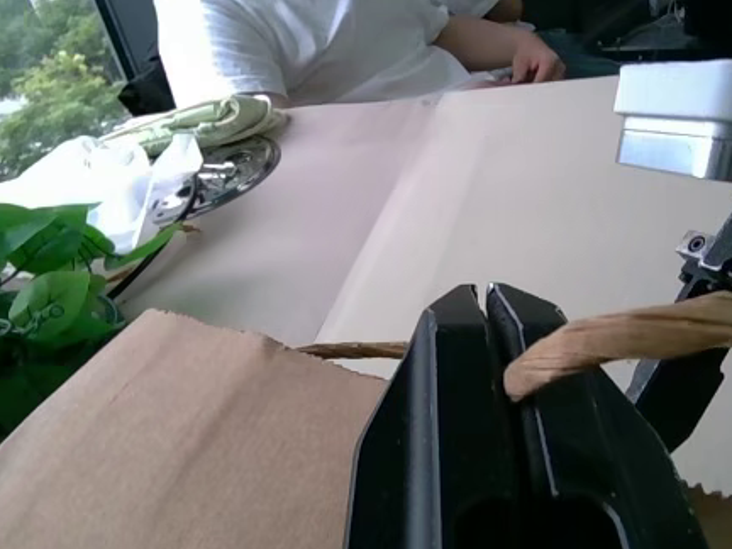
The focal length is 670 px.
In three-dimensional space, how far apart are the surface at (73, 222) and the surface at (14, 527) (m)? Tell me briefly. 0.348 m
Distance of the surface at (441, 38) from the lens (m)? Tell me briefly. It's about 1.022 m away.
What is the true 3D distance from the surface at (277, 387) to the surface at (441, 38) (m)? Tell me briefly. That's roughly 0.980 m.
